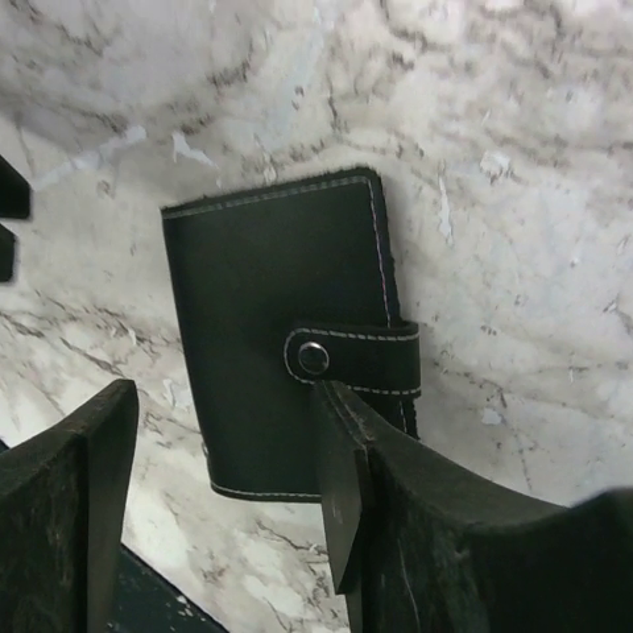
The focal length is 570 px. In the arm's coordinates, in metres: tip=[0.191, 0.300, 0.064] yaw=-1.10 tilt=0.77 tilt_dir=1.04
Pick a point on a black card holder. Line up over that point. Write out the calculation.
Black card holder: pixel (292, 322)
Where the gripper would land: (279, 355)
Error right in the image: about 0.003 m
Error up in the image: about 0.010 m
Image right, in the arm's axes = (cos(yaw), sin(yaw)) = (cos(-1.10), sin(-1.10)) = (0.454, -0.891)
Image up, in the arm's axes = (-sin(yaw), cos(yaw)) = (0.891, 0.454)
Move = error right * image right + error up * image up = 0.003 * (0.454, -0.891) + 0.010 * (0.891, 0.454) = (0.010, 0.002) m
New position = tip + move = (0.191, 0.300) + (0.010, 0.002) = (0.201, 0.302) m
Distance to move = sqrt(0.010^2 + 0.002^2) = 0.010 m
Lined up to begin with (within 0.02 m)? 0.010 < 0.02, so yes
